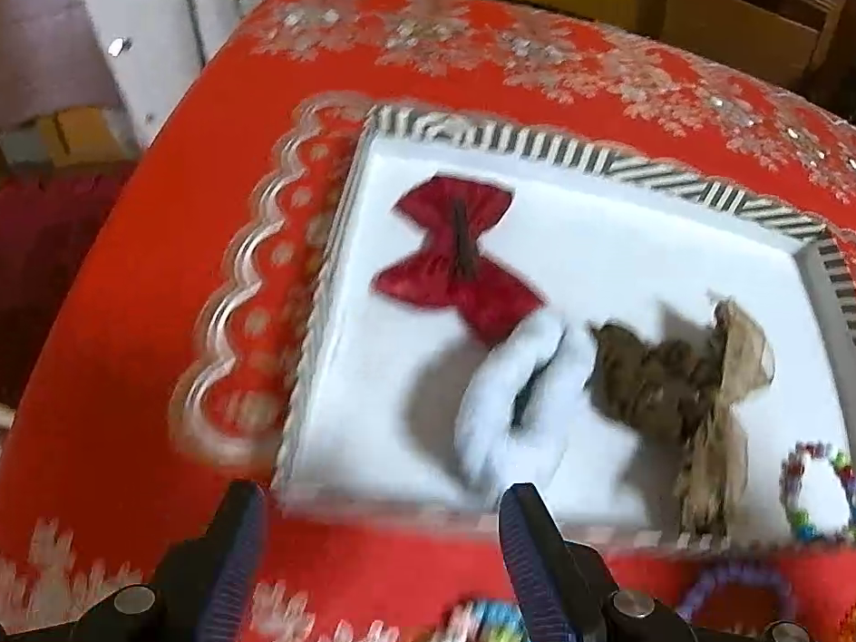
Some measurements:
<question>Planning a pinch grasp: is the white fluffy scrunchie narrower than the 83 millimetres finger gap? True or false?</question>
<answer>True</answer>
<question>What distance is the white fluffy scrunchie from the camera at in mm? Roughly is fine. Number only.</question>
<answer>184</answer>
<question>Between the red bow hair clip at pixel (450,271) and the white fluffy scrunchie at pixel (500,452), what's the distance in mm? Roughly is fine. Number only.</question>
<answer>110</answer>
